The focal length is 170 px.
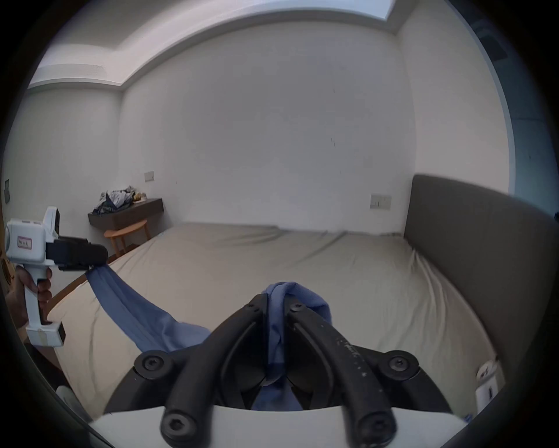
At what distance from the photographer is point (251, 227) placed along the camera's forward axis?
4.245 ft

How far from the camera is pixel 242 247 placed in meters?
0.997

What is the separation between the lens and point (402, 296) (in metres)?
0.537

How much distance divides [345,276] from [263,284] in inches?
14.97

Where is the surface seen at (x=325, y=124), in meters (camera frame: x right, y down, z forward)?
(0.321, -0.704, 0.996)

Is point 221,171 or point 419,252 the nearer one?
point 419,252

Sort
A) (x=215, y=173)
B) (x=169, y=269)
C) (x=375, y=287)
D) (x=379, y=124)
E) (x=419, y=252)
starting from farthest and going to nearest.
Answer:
(x=215, y=173) > (x=379, y=124) > (x=419, y=252) > (x=169, y=269) > (x=375, y=287)

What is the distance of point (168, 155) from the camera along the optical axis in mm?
1266

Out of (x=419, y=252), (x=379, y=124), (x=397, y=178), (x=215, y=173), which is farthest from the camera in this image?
(x=215, y=173)

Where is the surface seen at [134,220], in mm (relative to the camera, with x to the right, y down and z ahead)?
(-1308, -41, 1108)

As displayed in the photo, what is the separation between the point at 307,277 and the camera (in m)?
0.724

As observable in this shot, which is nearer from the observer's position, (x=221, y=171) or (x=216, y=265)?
(x=216, y=265)

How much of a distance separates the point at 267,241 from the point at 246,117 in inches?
36.53

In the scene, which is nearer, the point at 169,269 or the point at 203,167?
the point at 169,269

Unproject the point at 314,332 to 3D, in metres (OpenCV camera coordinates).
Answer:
(0.016, 0.049, 0.064)

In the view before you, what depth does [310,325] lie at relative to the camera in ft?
0.229

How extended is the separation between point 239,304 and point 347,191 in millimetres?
1009

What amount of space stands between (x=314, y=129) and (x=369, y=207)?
0.706 m

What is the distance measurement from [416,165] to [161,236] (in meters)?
2.086

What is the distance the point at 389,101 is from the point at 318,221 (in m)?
1.122

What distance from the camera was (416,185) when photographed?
91.0 cm

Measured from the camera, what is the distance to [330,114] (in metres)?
0.964

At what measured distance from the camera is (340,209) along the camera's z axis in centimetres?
117.8
